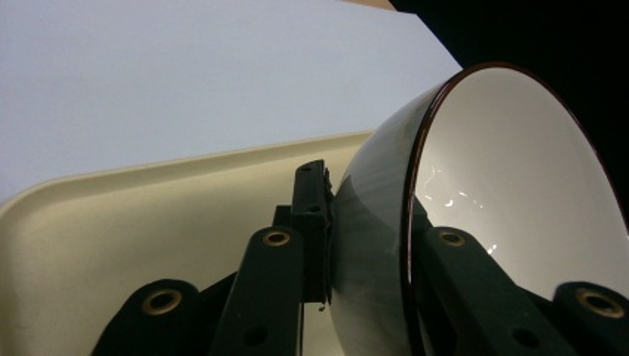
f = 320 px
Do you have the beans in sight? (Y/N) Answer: N
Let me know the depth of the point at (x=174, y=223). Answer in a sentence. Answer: Measured from the camera, the point at (x=174, y=223) is 18.3 centimeters away.
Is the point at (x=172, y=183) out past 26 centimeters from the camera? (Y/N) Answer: N
